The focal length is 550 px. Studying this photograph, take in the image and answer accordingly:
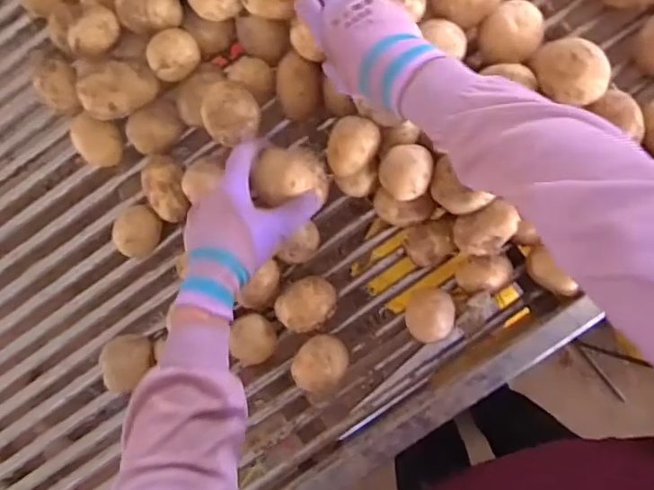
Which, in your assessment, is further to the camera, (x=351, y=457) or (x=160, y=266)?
(x=160, y=266)

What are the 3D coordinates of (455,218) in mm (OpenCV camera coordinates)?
(134, -27, 573)

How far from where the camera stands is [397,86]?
0.446 metres

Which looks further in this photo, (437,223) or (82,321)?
(82,321)

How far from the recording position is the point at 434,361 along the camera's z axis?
0.597 m

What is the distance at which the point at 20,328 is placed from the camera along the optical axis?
2.209 feet

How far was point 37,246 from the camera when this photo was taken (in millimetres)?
677

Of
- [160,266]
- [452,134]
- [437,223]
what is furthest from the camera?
[160,266]

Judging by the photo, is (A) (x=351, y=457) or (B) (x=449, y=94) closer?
(B) (x=449, y=94)

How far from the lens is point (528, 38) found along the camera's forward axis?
571 mm

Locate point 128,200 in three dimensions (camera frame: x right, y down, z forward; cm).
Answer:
(-22.9, -5.1, 64.0)

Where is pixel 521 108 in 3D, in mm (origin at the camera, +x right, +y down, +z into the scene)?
(134, -94, 381)

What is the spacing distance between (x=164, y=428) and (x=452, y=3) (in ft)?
1.563

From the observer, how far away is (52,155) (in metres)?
0.684

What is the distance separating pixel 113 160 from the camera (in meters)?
0.640

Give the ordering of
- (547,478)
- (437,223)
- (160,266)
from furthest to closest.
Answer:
(160,266)
(437,223)
(547,478)

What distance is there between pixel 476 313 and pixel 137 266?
1.261ft

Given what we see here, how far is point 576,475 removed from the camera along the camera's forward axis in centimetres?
31.4

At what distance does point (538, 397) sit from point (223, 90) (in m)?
1.015

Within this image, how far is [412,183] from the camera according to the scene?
54.0 centimetres

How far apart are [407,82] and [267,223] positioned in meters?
0.166

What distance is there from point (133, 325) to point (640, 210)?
1.762 ft

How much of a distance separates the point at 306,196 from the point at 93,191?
30.9 cm
